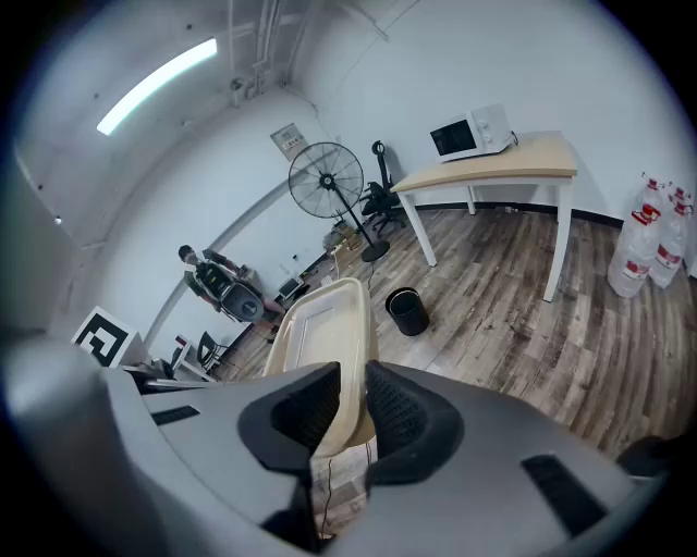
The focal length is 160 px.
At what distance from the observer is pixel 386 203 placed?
2.263 m

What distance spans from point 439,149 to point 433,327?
1.229 metres

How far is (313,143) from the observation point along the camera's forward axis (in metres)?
2.522

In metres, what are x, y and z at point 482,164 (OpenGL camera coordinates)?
(0.658, 0.581, -0.611)

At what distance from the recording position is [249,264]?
8.734ft

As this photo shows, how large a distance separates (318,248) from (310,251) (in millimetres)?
163

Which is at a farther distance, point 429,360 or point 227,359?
point 227,359

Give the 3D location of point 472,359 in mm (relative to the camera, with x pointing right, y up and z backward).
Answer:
(689, -459, -786)

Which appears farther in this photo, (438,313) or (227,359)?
(227,359)

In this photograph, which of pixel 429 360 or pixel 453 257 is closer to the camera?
pixel 429 360

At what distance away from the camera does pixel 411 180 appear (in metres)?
1.027

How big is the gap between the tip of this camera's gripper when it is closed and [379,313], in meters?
1.395

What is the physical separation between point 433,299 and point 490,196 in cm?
144.2

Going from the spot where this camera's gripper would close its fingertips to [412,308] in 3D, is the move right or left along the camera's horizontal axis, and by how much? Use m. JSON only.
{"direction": "right", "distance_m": 0.462}

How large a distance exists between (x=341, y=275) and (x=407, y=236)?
3.475 feet

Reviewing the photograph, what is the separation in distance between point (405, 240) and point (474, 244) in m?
0.870

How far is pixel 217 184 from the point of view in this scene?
79.54 inches

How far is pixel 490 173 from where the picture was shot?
21.42 inches

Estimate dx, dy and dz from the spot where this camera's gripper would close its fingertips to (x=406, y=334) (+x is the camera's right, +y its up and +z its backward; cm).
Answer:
(40.3, -34.4, -104.4)

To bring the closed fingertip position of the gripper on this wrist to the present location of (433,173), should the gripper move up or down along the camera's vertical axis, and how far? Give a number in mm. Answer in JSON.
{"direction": "up", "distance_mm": 723}

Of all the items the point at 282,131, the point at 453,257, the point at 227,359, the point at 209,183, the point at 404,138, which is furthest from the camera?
the point at 227,359

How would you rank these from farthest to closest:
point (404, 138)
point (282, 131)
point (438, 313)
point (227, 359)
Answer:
point (227, 359), point (282, 131), point (404, 138), point (438, 313)

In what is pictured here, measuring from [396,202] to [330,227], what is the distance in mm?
1406

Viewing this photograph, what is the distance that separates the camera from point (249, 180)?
225.1 cm

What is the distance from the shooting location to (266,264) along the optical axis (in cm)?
280.1

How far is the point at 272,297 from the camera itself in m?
3.010

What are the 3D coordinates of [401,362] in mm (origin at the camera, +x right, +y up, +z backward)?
(329, -558, -1032)
